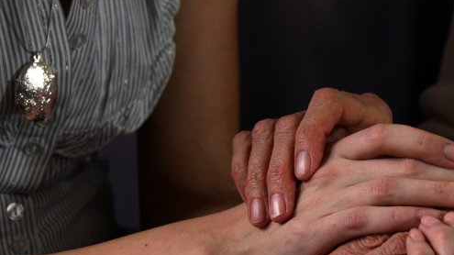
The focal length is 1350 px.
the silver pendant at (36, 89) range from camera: 87.4 centimetres
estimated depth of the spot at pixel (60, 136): 91.1 centimetres
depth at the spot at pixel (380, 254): 81.0 centimetres
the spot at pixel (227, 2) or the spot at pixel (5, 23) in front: the spot at pixel (5, 23)
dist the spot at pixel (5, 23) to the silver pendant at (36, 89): 4.6 centimetres
